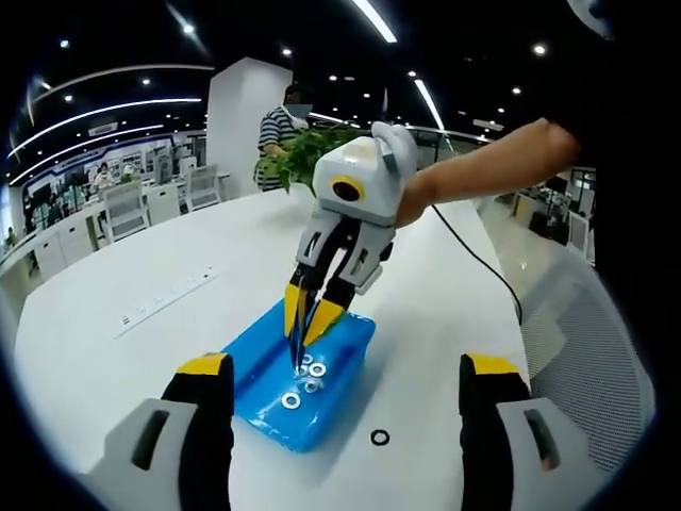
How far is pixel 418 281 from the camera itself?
17.13 inches

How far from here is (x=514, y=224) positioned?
415.0 centimetres

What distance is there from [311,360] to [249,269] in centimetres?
26.7

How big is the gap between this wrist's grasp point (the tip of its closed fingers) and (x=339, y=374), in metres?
0.144

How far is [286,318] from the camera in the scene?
190 mm

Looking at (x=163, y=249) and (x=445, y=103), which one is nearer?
(x=163, y=249)

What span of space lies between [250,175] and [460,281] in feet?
9.788

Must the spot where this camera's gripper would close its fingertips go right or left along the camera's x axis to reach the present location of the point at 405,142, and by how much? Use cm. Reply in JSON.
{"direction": "right", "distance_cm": 4.4}

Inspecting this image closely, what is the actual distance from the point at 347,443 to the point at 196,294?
13.72 inches

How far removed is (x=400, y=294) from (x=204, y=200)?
268.7 cm

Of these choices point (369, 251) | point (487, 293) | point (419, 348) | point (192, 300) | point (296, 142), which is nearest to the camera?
point (369, 251)

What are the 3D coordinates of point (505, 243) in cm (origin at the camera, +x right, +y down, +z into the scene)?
(267.6, -22.3, 305.1)

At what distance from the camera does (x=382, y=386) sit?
22.3 centimetres

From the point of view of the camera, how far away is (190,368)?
73mm

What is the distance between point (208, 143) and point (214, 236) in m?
3.268

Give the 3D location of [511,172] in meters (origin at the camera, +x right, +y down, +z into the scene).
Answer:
(0.188, -0.095, 0.191)

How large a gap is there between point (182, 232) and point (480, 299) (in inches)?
34.29

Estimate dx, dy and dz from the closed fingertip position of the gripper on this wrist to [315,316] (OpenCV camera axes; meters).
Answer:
(-0.029, -0.007, 0.070)

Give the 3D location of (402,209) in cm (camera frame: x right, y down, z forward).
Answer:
(6.1, -5.0, 22.8)

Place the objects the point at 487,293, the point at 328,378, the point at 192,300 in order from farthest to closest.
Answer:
the point at 487,293 → the point at 192,300 → the point at 328,378

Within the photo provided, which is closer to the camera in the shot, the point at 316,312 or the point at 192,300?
the point at 316,312

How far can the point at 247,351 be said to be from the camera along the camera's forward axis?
21.8cm

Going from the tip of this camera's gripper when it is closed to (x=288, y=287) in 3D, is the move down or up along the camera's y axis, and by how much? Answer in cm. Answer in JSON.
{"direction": "up", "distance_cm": 3.0}

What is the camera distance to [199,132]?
4252 millimetres

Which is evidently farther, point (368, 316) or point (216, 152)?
point (216, 152)

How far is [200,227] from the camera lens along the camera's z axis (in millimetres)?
668

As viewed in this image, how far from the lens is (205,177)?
2.292 metres
